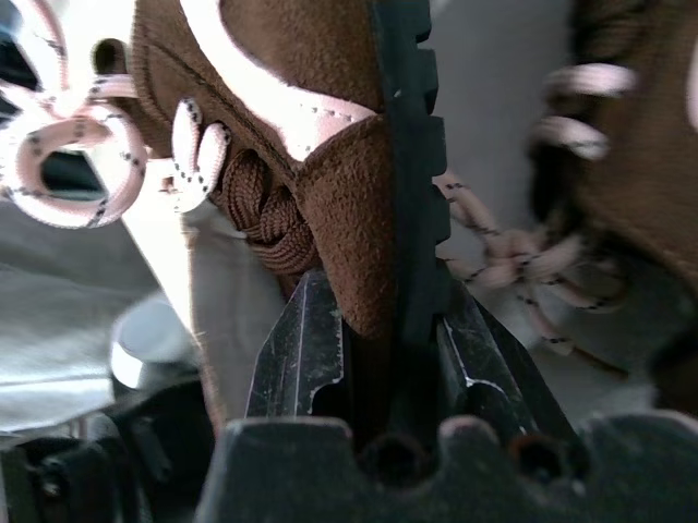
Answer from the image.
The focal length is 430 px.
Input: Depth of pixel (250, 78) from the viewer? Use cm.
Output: about 7.5 centimetres
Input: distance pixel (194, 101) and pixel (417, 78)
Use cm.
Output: about 5.4 centimetres
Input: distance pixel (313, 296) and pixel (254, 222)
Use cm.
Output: about 3.0 centimetres
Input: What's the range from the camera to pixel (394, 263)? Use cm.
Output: about 6.6 centimetres
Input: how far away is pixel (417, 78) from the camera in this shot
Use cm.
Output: about 6.7 centimetres
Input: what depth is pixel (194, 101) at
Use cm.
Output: about 9.6 centimetres
